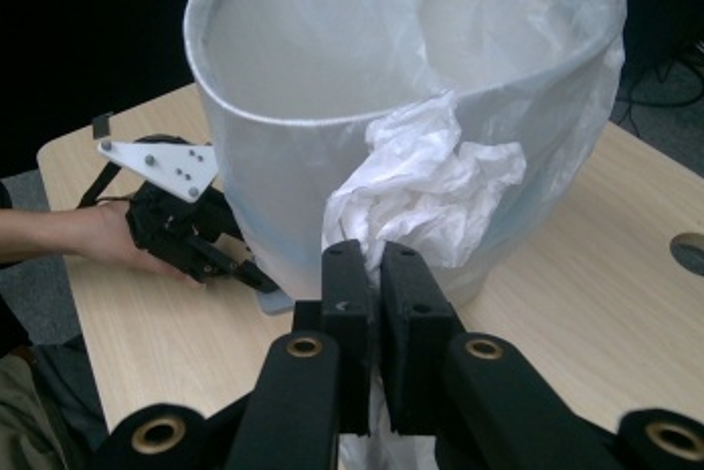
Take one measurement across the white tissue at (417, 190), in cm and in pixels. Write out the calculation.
Real span: about 4.0 cm
Opposite edges: (368, 157), (482, 234)
Span in the image = sqrt((482 - 368)^2 + (234 - 157)^2) = 138 px
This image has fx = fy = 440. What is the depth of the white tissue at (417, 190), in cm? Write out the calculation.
Distance from the camera = focal length * real span / span in the image = 440 * 4.0 / 138 = 12.8 cm
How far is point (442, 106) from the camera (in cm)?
14.0
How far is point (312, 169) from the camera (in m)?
0.19
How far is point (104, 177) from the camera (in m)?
0.37
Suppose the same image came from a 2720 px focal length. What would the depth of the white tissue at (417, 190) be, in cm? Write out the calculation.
Distance from the camera = focal length * real span / span in the image = 2720 * 4.0 / 138 = 78.8 cm
